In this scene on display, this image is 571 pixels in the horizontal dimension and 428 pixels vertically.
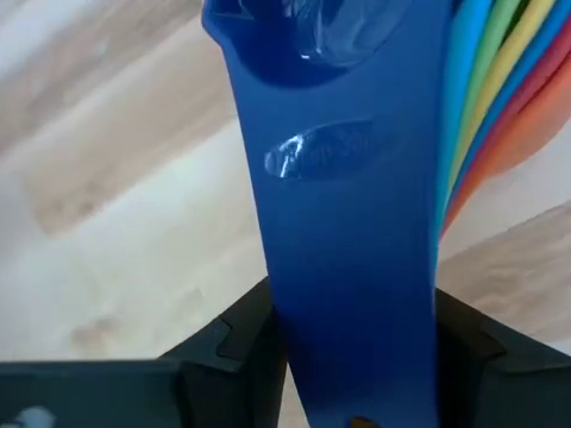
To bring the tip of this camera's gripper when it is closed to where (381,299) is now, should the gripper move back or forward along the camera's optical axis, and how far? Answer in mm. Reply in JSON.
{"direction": "back", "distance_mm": 41}

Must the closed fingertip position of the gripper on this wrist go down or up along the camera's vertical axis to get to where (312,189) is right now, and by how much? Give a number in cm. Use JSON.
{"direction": "up", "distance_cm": 2.4}

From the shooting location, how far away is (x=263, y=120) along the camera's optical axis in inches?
2.54

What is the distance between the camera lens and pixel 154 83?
5.98 inches

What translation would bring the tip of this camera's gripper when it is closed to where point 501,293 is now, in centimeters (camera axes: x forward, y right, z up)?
(2.9, 6.5, -0.9)

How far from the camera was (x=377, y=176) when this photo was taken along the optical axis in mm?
61

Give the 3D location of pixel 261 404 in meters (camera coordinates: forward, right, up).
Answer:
(0.066, -0.004, -0.033)

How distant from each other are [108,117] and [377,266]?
13.4 cm

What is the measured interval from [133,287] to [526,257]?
15.4cm

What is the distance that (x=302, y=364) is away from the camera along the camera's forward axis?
79mm

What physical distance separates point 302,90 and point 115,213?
125 millimetres

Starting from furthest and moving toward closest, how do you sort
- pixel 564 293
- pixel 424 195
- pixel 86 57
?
pixel 86 57, pixel 564 293, pixel 424 195

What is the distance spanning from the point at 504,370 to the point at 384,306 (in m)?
0.021

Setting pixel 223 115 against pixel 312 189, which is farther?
pixel 223 115

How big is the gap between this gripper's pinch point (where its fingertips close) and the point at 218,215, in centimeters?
6.4

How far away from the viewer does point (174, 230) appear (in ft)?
0.516

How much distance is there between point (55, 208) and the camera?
16.5cm

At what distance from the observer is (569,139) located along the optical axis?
0.129 m

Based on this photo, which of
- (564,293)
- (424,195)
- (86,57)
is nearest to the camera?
(424,195)

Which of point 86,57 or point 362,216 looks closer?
point 362,216

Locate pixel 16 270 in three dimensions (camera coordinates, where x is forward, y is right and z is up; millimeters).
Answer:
(172, -118, -25)

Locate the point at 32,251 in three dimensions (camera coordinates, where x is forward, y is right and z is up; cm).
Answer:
(17.0, -10.9, -1.6)

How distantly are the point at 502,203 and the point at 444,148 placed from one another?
9.2cm

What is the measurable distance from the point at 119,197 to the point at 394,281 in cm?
12.9

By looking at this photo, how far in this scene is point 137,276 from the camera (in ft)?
0.533

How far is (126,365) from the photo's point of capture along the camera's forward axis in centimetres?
3.6

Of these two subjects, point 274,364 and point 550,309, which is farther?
point 550,309
